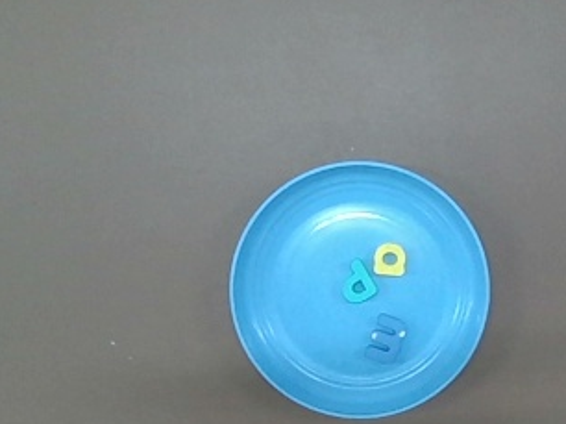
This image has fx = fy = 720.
In reality, the blue plate at (359, 274) is 19.6 cm wide.
Seen from the camera, the blue plate at (359, 274) lies at a depth of 56.1 cm.
